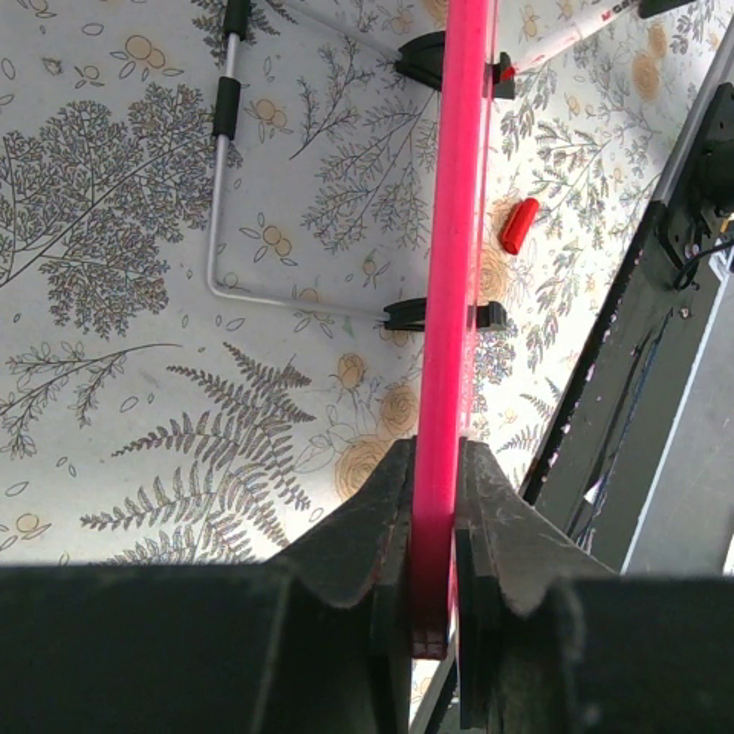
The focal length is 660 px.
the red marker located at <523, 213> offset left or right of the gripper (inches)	2 right
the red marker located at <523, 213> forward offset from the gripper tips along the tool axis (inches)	11
